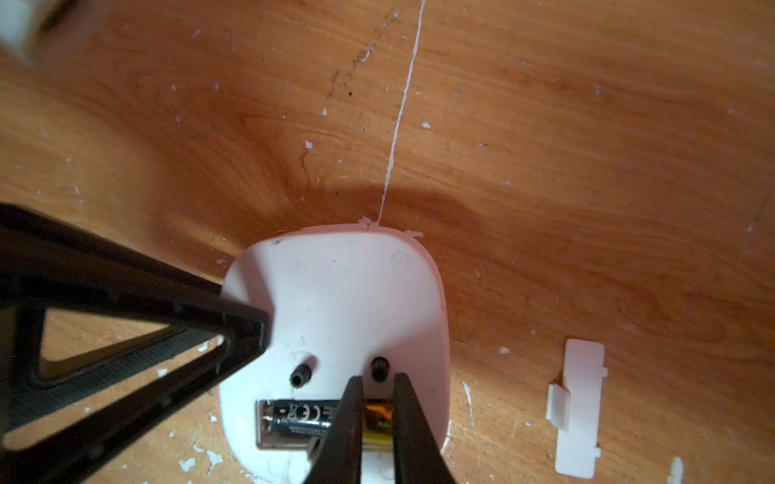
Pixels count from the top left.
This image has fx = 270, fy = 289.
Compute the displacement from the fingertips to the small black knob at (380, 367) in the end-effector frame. left 0.0 in, up 0.1 in and forward 0.3 in
